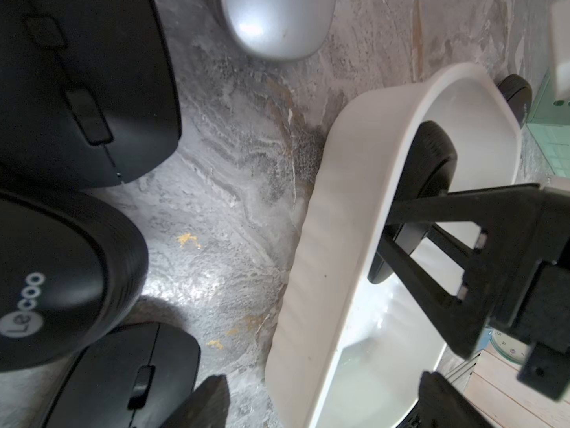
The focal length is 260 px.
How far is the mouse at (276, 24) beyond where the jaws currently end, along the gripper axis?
7 cm
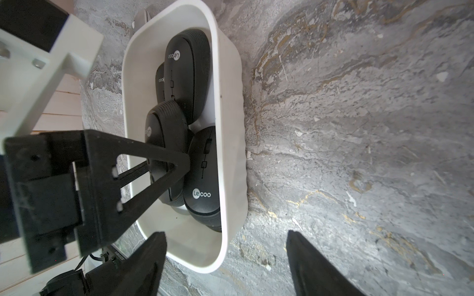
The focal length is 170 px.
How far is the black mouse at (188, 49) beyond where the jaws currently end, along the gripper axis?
12 cm
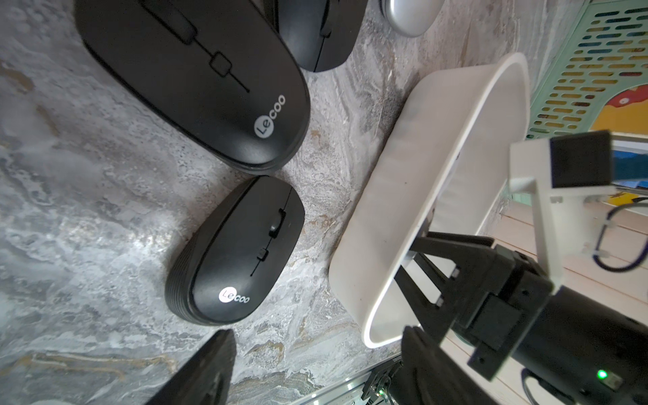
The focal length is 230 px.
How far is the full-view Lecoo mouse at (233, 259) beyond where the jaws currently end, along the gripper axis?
4 cm
